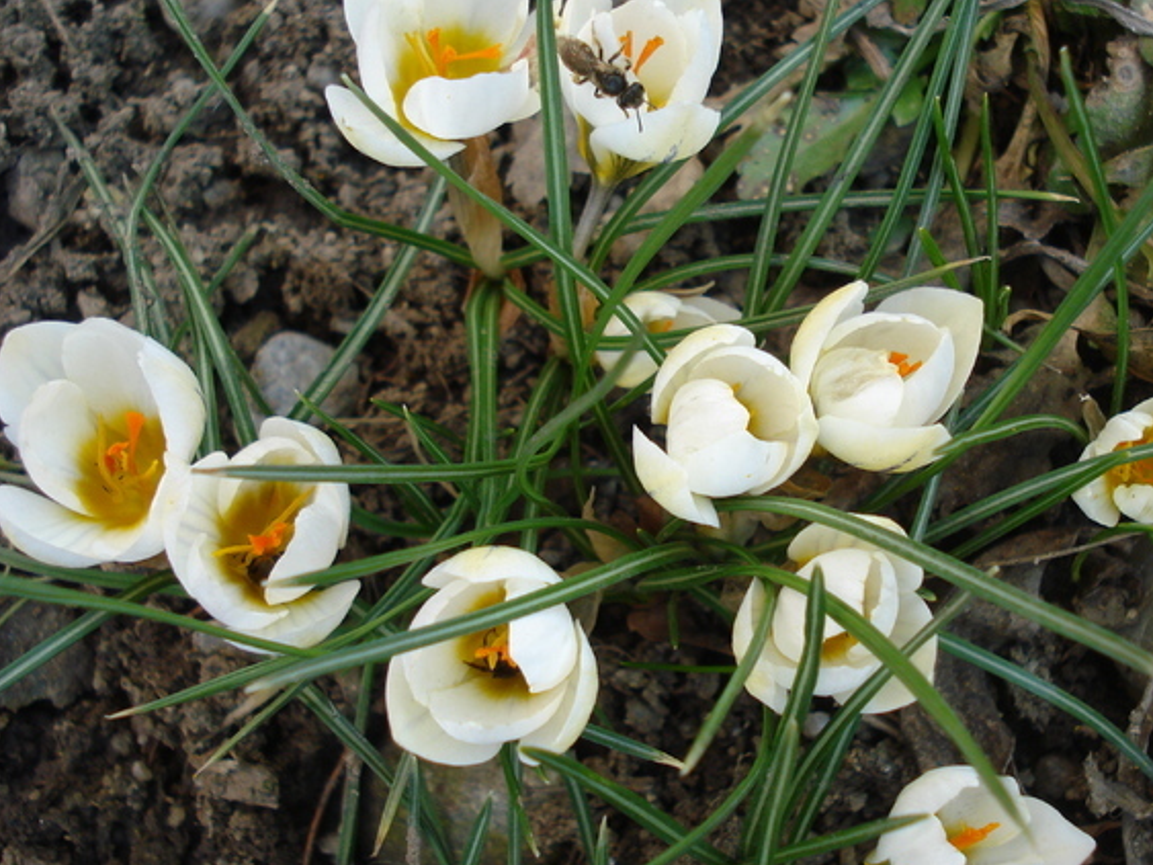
Of the small pebble located at column 300, row 372 and the open crocus bloom located at column 433, row 39, the lower depth value goes to the open crocus bloom.
The true width of the small pebble located at column 300, row 372 is 14mm.
